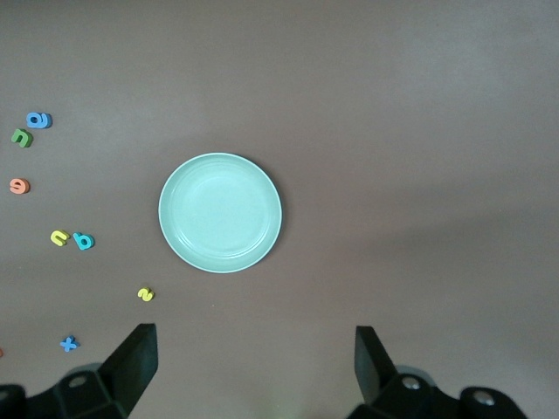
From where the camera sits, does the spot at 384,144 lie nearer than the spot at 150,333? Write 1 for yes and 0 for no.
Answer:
0
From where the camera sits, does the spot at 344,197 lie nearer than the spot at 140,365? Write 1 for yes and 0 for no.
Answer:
0
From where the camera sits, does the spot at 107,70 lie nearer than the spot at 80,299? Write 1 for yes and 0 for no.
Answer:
1
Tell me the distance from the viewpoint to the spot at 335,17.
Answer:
0.506 meters, roughly.
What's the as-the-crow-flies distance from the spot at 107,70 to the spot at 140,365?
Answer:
Best guess: 0.529 meters.
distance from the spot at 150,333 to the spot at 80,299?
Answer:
That's roughly 0.566 meters.
